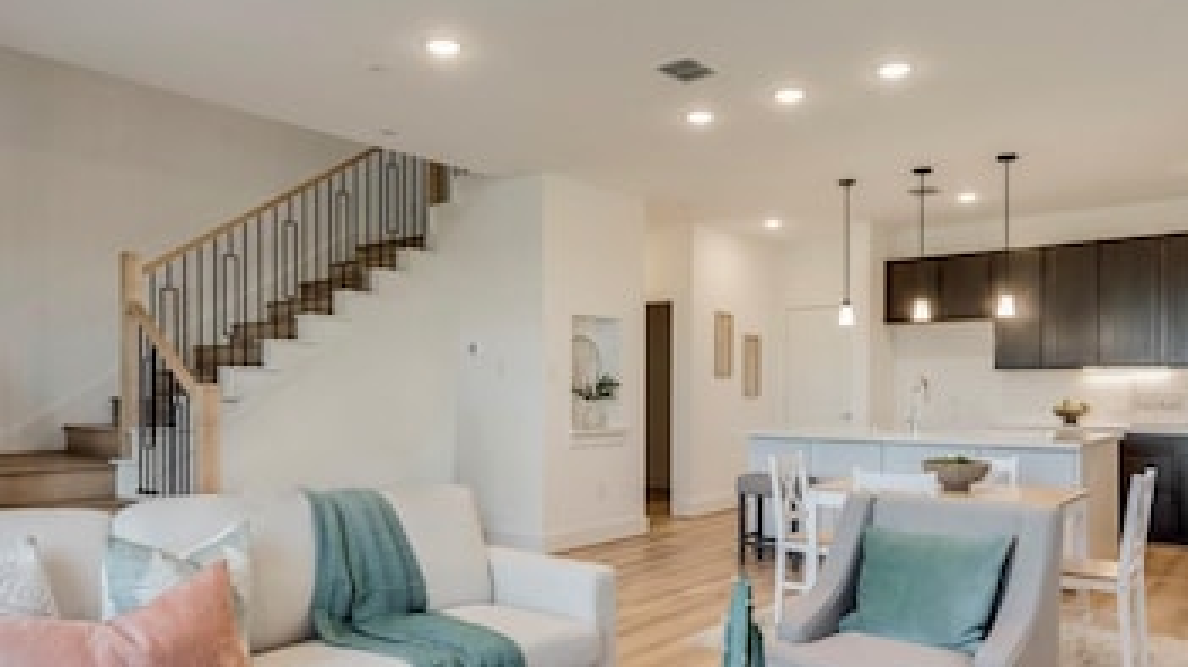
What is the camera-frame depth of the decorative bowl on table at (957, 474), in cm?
406.2
